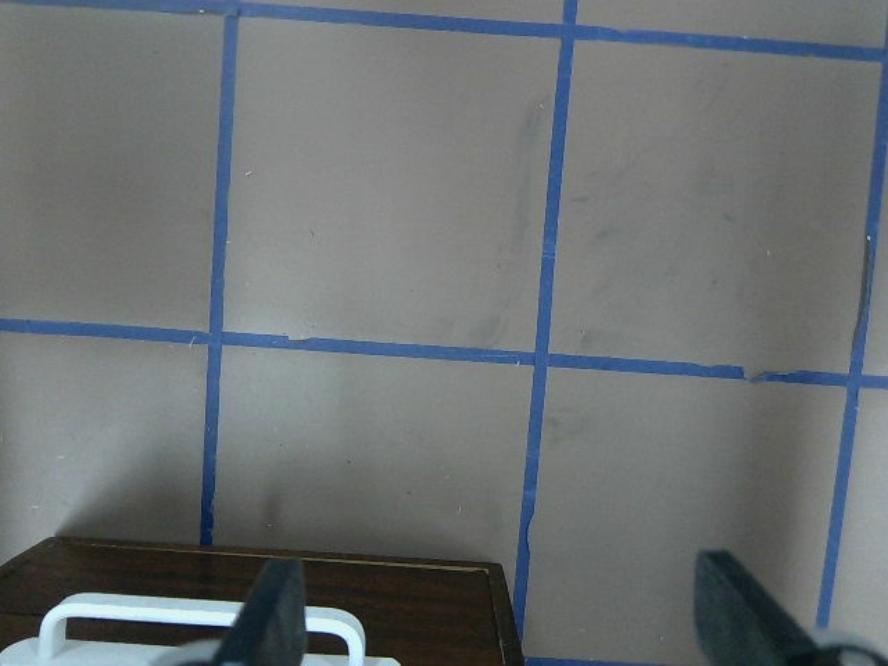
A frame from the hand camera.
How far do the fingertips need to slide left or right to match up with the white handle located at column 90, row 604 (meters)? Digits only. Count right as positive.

-0.199

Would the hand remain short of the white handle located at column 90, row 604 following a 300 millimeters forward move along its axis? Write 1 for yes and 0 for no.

0

